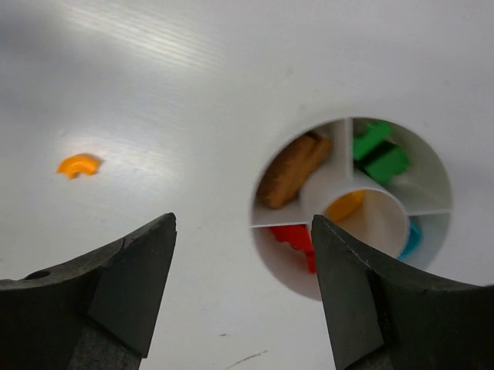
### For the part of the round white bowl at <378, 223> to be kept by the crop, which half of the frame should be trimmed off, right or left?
left

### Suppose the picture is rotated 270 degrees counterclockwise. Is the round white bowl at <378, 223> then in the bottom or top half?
bottom

